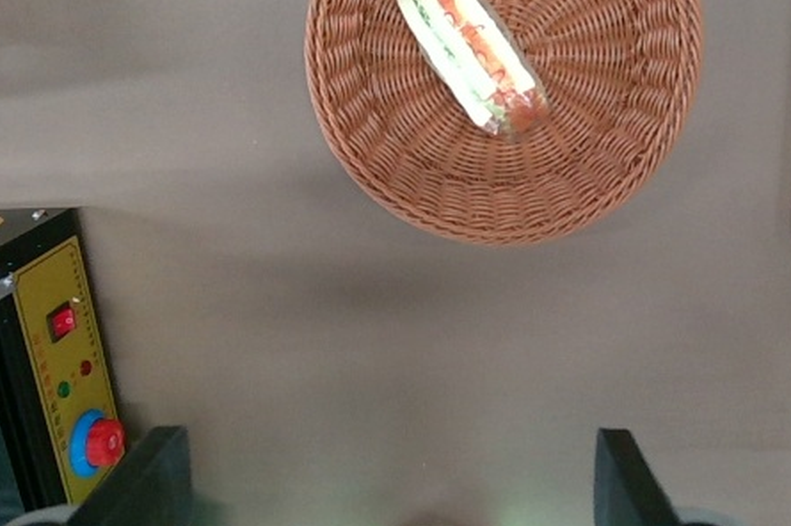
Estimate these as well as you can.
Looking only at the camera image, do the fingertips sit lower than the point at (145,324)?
Yes
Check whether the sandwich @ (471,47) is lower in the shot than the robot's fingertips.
No
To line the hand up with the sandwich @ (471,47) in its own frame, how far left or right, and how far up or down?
2.9 centimeters to the right / 11.6 centimeters up
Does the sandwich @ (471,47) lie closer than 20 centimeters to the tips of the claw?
No
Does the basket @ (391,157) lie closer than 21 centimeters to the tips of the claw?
No
